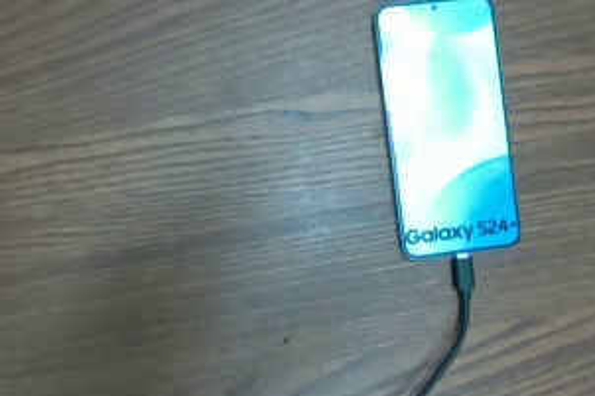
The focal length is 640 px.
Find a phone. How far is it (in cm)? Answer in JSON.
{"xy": [434, 32], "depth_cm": 39.6}
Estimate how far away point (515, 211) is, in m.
0.400
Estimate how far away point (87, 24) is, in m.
0.389
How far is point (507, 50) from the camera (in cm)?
40.7
